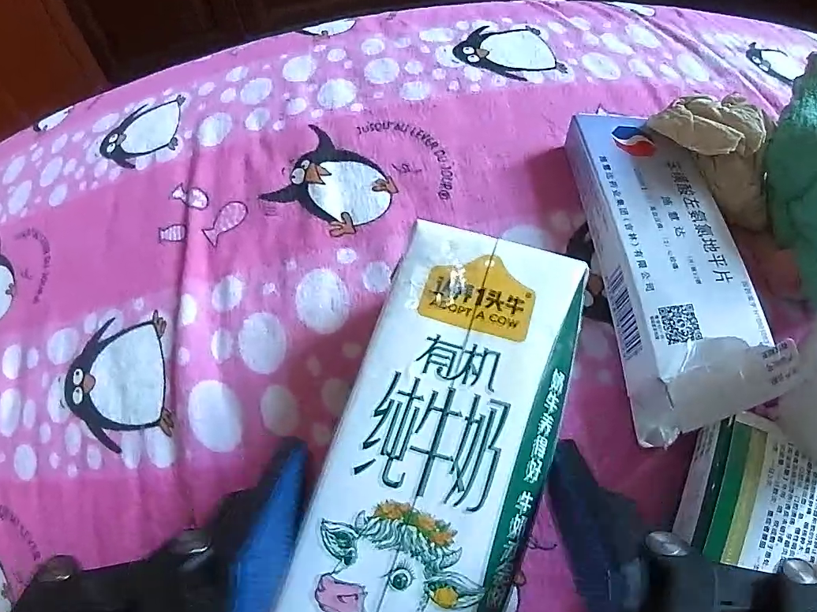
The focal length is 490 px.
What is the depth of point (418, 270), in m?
0.120
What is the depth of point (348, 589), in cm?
9.1
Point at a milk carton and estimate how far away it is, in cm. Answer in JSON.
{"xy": [427, 464], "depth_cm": 10.1}
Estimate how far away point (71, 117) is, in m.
0.222
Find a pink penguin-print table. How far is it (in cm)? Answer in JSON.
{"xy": [133, 259], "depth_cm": 17.3}
